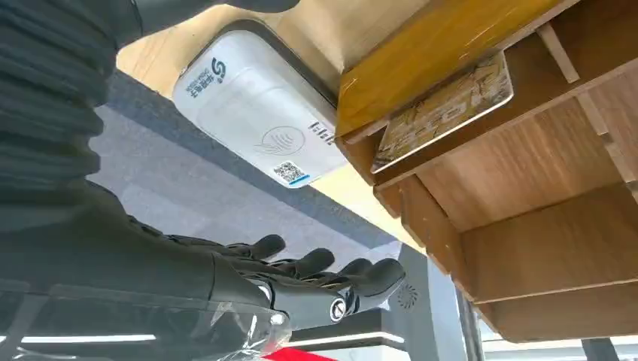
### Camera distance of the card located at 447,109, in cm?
11.6 centimetres

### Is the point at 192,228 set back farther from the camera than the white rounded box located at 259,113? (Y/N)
Y

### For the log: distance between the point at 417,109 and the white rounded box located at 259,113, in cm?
11.0 centimetres

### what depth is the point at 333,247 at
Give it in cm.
215.5 centimetres

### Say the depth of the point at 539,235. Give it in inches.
7.7 inches

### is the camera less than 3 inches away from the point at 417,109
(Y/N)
N

